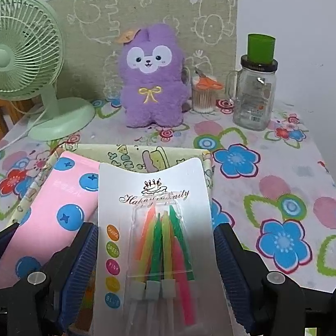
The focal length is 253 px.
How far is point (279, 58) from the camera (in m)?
0.50
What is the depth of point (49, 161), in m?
0.30
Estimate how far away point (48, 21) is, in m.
0.34
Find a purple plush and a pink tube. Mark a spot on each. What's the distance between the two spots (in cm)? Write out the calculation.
Purple plush: pixel (152, 77), depth ≈ 46.8 cm
Pink tube: pixel (64, 208), depth ≈ 13.7 cm
Offset in the image plane ≈ 20.0 cm
Depth offset = 46.8 - 13.7 = 33.1 cm
Distance = √(offset in the image plane² + depth offset²) = √(20.0² + 33.1²) = 38.7 cm
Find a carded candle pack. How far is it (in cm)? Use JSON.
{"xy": [162, 245], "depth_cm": 12.5}
